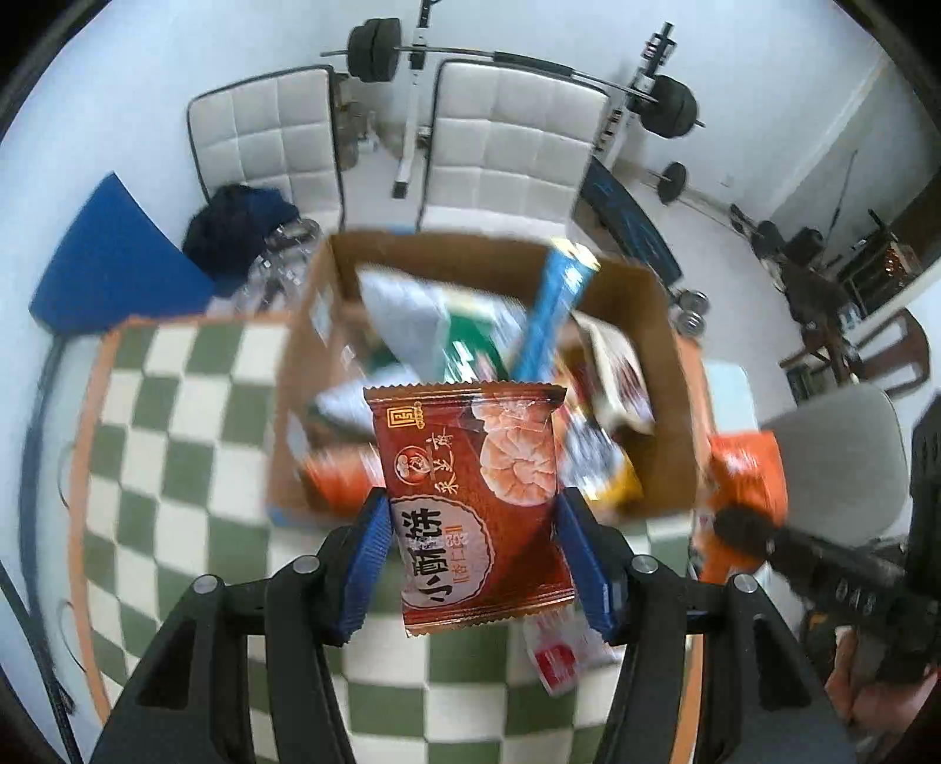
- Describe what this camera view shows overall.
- A gripper is working over a table with a green and white checkered cover, where an open box holds assorted packaged items. Another dark gripper reaches in from the right. Chairs and weightlifting equipment stand on the floor behind the table.
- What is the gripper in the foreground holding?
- A red-brown packaged pastry
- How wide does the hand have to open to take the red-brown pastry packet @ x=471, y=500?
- The red-brown pastry packet @ x=471, y=500 measures 54 millimeters across.
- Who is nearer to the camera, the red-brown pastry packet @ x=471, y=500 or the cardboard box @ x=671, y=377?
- Of the two, the red-brown pastry packet @ x=471, y=500 and the cardboard box @ x=671, y=377, the one nearest the camera is the red-brown pastry packet.
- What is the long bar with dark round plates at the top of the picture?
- A barbell
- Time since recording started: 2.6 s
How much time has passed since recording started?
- 2.6 s have passed since recording started.
